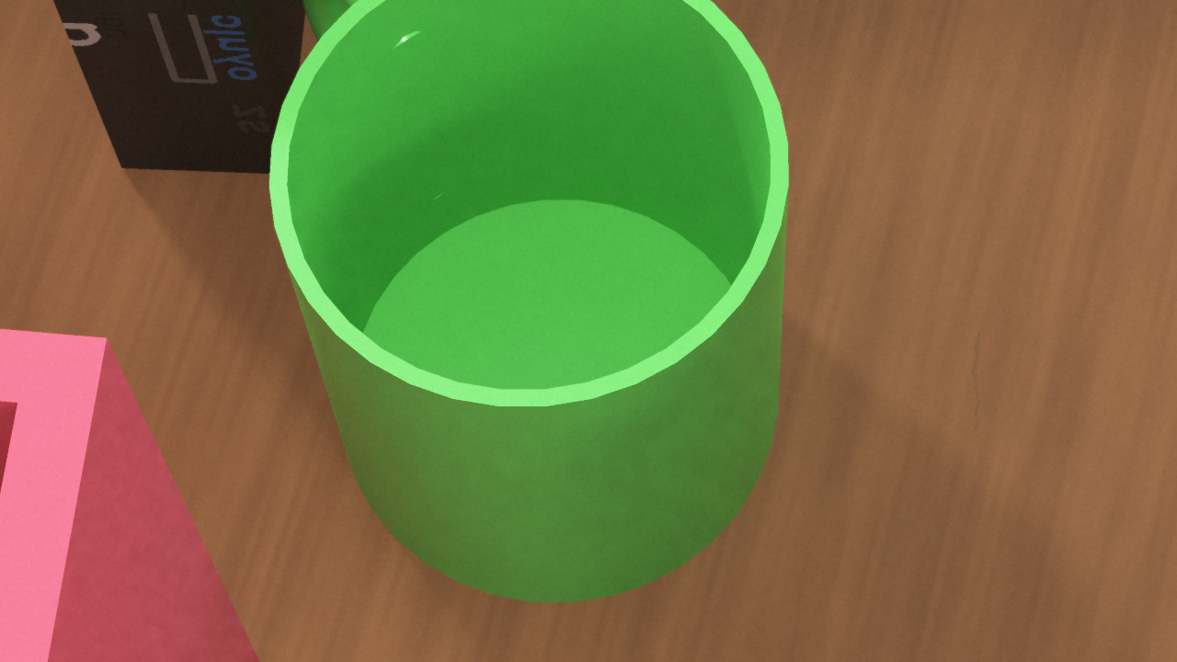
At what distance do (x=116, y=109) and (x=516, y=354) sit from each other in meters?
0.09

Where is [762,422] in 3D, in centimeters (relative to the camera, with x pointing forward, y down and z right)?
(57.9, 1.7, 3.3)

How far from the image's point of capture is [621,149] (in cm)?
59.9

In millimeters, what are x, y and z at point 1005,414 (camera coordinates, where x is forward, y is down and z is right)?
(608, 16, 82)

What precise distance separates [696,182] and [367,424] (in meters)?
0.09

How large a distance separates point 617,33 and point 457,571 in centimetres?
11.1

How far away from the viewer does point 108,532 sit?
447 millimetres

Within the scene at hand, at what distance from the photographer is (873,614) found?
1.944 ft

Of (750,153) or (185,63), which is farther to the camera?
(185,63)

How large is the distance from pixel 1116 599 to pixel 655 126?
0.13m

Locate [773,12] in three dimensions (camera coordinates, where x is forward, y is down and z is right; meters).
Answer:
(0.645, -0.067, 0.039)

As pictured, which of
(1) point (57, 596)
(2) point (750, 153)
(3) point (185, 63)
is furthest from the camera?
(3) point (185, 63)

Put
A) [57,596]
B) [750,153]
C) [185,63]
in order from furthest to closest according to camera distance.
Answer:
[185,63] → [750,153] → [57,596]

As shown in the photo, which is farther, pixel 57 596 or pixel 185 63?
pixel 185 63

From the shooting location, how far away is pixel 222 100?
604mm

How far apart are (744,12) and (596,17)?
0.10 meters

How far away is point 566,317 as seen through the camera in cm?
61.5

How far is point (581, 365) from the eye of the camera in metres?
0.61

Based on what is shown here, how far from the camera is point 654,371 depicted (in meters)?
0.50

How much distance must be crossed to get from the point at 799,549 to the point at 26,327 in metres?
0.16

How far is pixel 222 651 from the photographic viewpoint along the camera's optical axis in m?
0.54

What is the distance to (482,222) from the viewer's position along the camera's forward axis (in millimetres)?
624
